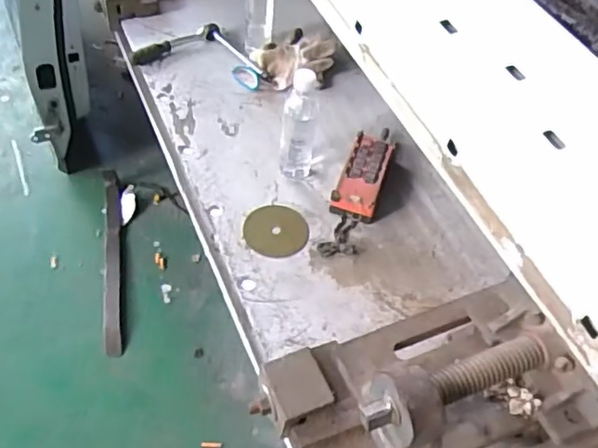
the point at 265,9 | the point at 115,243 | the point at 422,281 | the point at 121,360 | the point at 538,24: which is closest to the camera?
the point at 538,24

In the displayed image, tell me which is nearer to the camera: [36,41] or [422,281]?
[422,281]

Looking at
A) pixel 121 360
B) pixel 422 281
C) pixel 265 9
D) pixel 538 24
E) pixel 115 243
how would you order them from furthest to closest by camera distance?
pixel 115 243, pixel 121 360, pixel 265 9, pixel 422 281, pixel 538 24

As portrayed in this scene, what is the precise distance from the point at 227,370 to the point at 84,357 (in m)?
0.34

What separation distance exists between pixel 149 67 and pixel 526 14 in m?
0.89

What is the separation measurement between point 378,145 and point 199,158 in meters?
0.32

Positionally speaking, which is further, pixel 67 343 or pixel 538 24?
pixel 67 343

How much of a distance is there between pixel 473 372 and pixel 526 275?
0.09 m

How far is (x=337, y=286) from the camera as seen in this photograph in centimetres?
89.7

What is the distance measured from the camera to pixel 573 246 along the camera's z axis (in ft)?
1.50

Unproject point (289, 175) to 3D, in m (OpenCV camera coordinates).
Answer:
(-0.018, -0.083, 1.034)

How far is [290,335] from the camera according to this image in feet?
2.79

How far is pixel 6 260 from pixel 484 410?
4.678ft

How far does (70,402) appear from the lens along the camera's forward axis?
1.31 meters

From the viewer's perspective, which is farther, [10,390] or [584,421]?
[10,390]

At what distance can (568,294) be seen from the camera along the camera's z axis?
46.0cm

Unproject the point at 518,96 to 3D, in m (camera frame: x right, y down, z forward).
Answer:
(0.178, -0.103, 0.495)

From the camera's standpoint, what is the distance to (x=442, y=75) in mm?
553

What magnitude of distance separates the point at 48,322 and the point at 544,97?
1290mm

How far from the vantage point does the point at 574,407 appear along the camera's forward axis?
52.9 cm

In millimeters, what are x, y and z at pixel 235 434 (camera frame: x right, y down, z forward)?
(-138, 455, 1274)

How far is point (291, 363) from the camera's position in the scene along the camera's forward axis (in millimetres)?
756

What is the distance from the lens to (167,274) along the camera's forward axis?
5.065 feet
